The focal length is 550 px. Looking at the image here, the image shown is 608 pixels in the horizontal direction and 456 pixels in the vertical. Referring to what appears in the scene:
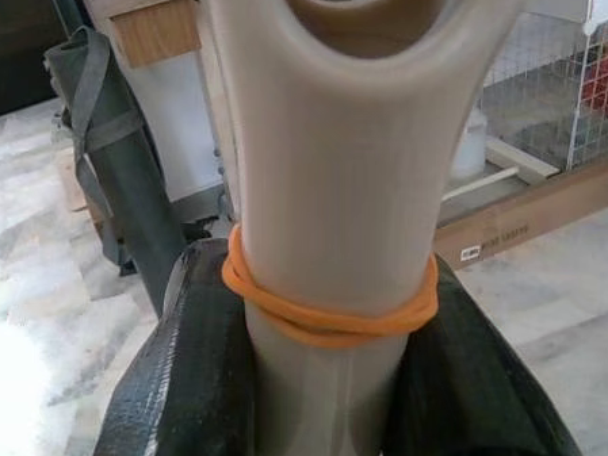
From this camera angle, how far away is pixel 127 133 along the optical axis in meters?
0.986

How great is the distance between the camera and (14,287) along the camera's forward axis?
1.396 m

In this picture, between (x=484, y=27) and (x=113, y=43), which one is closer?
(x=484, y=27)

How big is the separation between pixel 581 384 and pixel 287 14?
1031mm

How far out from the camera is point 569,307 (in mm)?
1078

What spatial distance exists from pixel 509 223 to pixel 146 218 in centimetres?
76.2

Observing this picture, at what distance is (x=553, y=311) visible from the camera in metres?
1.077

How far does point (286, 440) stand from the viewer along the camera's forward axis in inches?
3.03

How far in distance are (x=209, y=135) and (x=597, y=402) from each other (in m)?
1.015

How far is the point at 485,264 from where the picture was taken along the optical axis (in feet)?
3.983

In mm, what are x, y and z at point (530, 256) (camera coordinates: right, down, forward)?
(482, 60, 1214)

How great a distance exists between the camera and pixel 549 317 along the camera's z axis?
1.066 m

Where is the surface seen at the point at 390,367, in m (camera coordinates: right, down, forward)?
(0.011, 0.017, 0.069)

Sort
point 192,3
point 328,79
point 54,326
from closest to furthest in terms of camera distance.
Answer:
point 328,79 < point 192,3 < point 54,326

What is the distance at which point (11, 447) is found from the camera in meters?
1.004

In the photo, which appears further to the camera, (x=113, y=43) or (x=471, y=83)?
(x=113, y=43)

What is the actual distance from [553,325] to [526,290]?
0.337 ft

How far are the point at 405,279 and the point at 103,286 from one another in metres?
1.381

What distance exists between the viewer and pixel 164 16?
2.809 ft

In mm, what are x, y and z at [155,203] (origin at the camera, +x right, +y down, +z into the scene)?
(-289, -48, 1061)

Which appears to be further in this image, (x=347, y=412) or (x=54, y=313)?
(x=54, y=313)

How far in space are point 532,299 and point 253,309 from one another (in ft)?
3.764

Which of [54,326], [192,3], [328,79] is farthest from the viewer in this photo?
[54,326]
